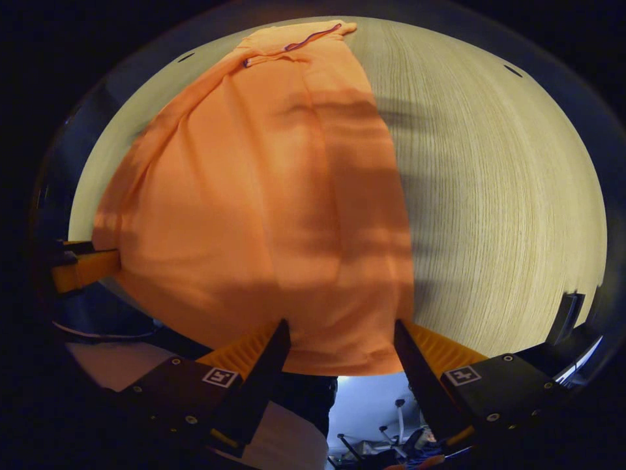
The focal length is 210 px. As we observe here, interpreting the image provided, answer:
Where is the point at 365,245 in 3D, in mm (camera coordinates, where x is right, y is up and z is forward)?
(33, -7, 129)

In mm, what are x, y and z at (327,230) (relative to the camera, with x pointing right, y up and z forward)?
(9, 3, 133)

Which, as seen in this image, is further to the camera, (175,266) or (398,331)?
(175,266)

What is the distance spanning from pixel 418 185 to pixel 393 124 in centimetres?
6.4

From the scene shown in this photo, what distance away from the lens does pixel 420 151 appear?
0.438ft

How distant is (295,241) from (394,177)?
85 mm

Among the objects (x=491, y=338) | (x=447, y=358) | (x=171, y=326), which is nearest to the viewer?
(x=447, y=358)

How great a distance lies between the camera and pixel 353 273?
0.129 m

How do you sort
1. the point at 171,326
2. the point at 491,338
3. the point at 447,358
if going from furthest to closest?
the point at 171,326, the point at 491,338, the point at 447,358

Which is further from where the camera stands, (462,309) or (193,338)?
(193,338)

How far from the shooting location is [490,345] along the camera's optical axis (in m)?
0.109

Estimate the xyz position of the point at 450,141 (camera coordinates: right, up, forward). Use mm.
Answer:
(110, 89, 130)

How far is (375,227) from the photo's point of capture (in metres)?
0.129

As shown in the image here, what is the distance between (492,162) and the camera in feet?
0.400

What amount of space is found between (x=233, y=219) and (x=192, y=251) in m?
0.048

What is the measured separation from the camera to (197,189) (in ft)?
0.485

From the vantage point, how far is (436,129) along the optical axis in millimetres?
133

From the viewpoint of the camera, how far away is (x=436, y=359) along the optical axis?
76 millimetres

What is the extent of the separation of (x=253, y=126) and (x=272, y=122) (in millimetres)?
16

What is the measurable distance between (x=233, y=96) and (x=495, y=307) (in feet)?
1.063

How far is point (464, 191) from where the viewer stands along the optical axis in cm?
12.4

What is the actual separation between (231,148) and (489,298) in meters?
0.247
